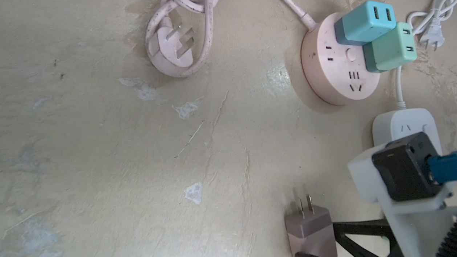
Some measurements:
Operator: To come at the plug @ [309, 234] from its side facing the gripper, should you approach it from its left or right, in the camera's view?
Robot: Left
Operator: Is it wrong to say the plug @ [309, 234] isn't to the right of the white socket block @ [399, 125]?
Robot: No
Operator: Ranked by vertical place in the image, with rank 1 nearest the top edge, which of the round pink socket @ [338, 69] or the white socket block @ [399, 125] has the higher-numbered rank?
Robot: The white socket block
